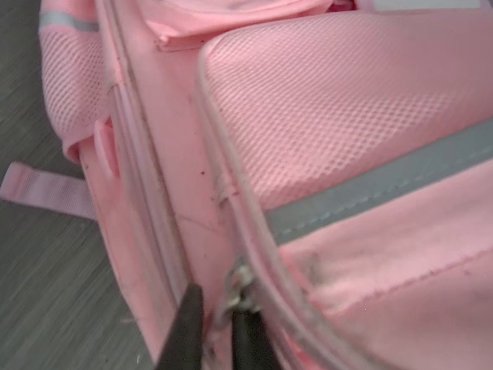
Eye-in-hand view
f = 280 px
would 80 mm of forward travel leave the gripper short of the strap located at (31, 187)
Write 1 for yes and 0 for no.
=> 1
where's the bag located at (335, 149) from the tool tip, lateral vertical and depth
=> right by 41 mm; up by 46 mm; forward by 19 mm
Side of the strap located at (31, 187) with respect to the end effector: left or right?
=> left
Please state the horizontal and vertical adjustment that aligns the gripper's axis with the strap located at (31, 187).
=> left by 141 mm; down by 37 mm
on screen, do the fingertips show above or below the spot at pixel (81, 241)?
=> below
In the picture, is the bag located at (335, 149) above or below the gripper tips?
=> above
